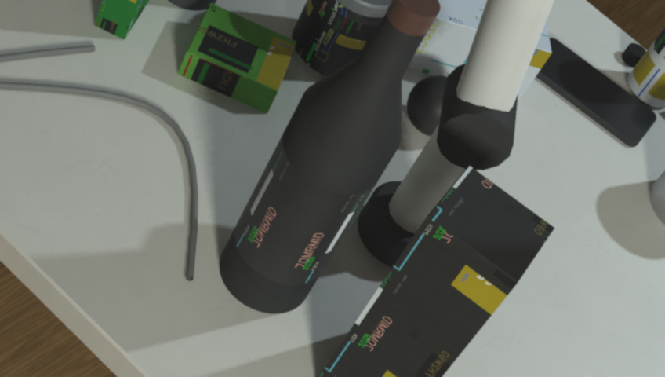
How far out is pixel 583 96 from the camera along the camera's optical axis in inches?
52.26

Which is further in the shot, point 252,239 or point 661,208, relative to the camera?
point 661,208

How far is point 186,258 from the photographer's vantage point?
101.5 centimetres

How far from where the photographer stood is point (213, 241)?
1.036m

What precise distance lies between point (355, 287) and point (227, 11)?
11.38 inches

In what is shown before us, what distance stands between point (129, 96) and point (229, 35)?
116 millimetres

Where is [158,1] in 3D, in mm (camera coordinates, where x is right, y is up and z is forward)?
(-159, 171, 1192)

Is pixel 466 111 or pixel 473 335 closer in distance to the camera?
pixel 473 335

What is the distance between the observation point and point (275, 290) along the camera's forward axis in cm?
98.9

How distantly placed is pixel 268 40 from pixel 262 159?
12.2 centimetres

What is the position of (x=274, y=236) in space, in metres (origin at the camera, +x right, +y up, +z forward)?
(-0.042, -0.035, 0.949)

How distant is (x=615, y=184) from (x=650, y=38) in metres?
1.974

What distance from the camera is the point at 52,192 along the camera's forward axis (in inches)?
39.68

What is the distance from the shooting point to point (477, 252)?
2.748ft

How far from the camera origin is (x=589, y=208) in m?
1.232

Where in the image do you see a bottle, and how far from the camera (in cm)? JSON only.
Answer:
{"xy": [324, 168], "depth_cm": 89.0}

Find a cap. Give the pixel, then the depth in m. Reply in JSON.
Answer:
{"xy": [633, 54], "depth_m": 1.397}

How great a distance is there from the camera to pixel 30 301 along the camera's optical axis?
79.77 inches

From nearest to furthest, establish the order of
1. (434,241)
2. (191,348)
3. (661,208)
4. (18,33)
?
1. (434,241)
2. (191,348)
3. (18,33)
4. (661,208)
